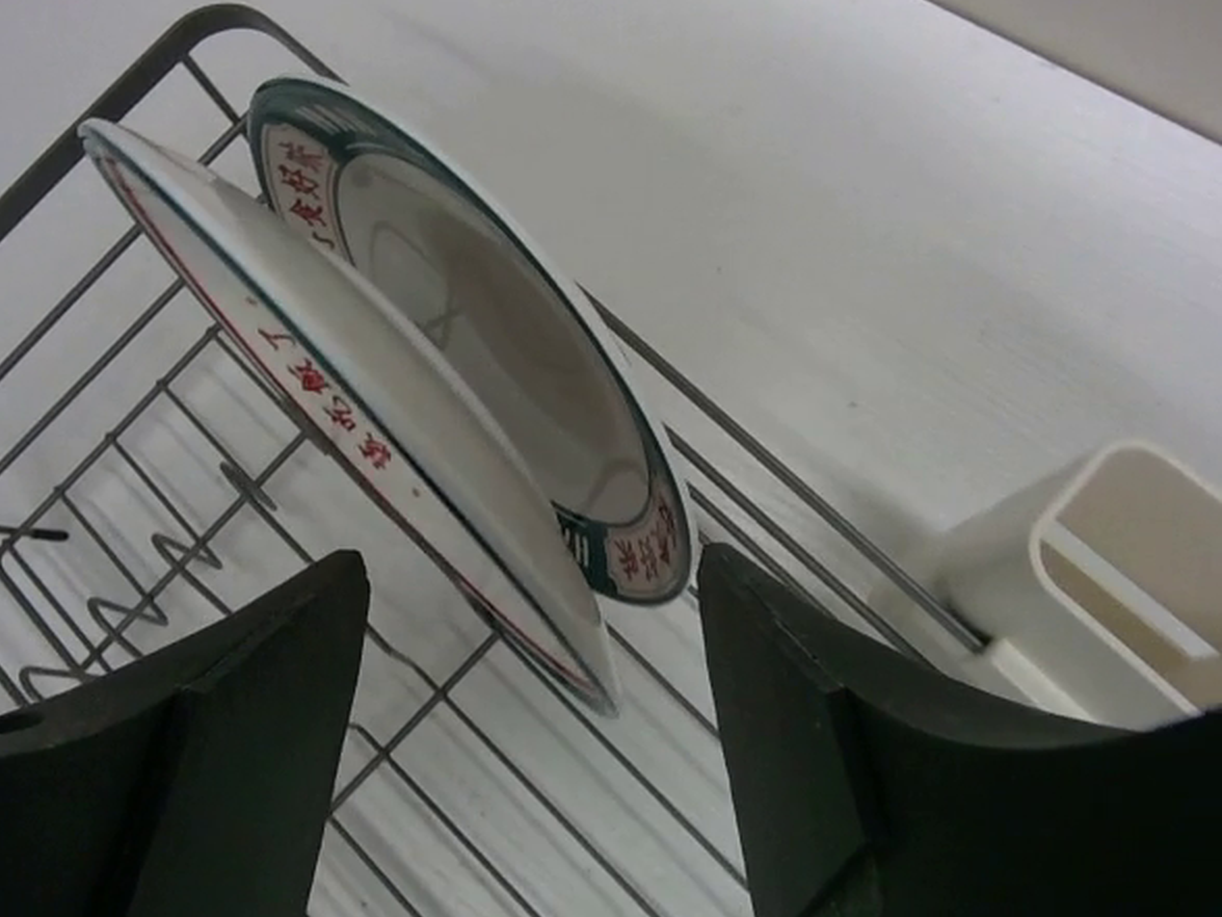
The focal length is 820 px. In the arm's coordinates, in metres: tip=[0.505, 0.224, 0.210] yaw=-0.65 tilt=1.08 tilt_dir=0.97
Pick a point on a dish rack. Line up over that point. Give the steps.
Dish rack: at (503, 818)
Where the gripper would land: (535, 567)
Gap right in the image ≈ -0.039 m
Gap up in the image ≈ -0.081 m
Image right, in the arm's axes = (cos(yaw), sin(yaw)) = (cos(-0.65), sin(-0.65)) = (0.796, -0.605)
Image up, in the arm's axes = (-sin(yaw), cos(yaw)) = (0.605, 0.796)
Move = gap right · image right + gap up · image up = -0.039 · (0.796, -0.605) + (-0.081) · (0.605, 0.796) = (-0.080, -0.041) m
Goal = tip + move = (0.505, 0.224) + (-0.080, -0.041) = (0.425, 0.183) m
Length of the move = √((-0.080)² + (-0.041)²) = 0.090 m
Lined up before the move (within 0.02 m)? 0.090 ≥ 0.02, so no
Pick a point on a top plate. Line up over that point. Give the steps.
Top plate: at (375, 198)
Where the gripper would land: (535, 567)
Gap right in the image ≈ -0.043 m
Gap up in the image ≈ 0.094 m
Image right, in the arm's axes = (cos(yaw), sin(yaw)) = (cos(-0.65), sin(-0.65)) = (0.796, -0.605)
Image up, in the arm's axes = (-sin(yaw), cos(yaw)) = (0.605, 0.796)
Move = gap right · image right + gap up · image up = -0.043 · (0.796, -0.605) + 0.094 · (0.605, 0.796) = (0.023, 0.101) m
Goal = tip + move = (0.505, 0.224) + (0.023, 0.101) = (0.528, 0.325) m
Length of the move = √(0.023² + 0.101²) = 0.104 m
Lined up before the move (within 0.02 m)? 0.104 ≥ 0.02, so no
